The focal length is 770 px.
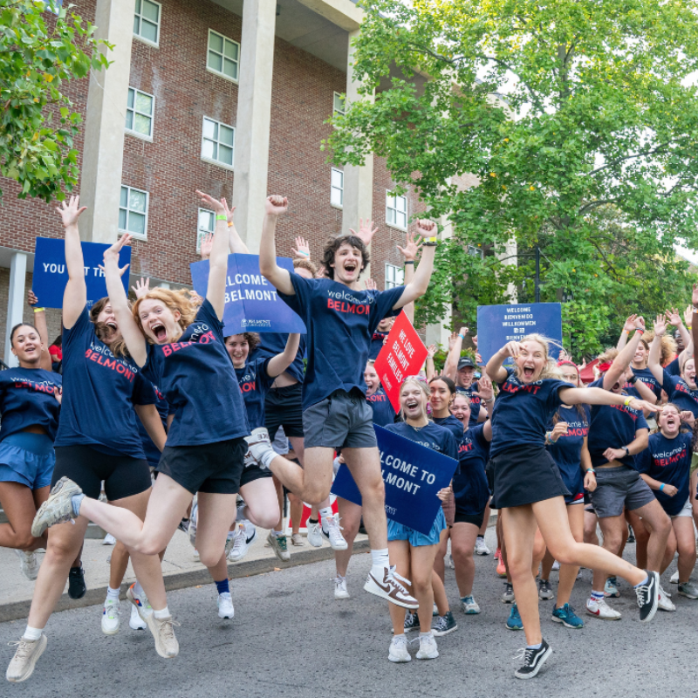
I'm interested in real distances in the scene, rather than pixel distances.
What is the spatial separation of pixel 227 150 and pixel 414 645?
1846 centimetres

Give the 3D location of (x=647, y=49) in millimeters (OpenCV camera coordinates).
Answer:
(7631, -7653, 19547)

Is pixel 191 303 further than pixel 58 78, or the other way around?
pixel 58 78

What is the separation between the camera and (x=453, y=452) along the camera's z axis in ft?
19.6

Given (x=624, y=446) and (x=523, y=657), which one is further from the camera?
(x=624, y=446)

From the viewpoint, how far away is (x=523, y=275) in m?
21.2

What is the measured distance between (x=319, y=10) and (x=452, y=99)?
16.6ft

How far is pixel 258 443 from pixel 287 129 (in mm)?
18903

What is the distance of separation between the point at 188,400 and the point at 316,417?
86 cm

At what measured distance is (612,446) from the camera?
725 cm

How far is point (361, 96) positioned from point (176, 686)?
18607mm

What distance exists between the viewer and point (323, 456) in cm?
494

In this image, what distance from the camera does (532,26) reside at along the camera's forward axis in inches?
725

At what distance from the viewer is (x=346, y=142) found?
65.2 ft

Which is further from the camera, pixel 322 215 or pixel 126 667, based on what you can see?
pixel 322 215

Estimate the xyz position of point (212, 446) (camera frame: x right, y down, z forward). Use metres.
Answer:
(-0.80, 0.57, 4.46)

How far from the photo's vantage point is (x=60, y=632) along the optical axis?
572 centimetres

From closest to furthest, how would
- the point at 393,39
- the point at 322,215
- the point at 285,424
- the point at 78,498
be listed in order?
the point at 78,498, the point at 285,424, the point at 393,39, the point at 322,215

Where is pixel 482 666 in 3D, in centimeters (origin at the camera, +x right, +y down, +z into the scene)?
(91, 215, 518)

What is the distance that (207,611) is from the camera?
6.44 meters

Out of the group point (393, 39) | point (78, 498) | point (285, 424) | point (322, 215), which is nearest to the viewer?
point (78, 498)

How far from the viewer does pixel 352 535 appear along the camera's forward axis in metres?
6.91

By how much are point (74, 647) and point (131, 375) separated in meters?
2.01
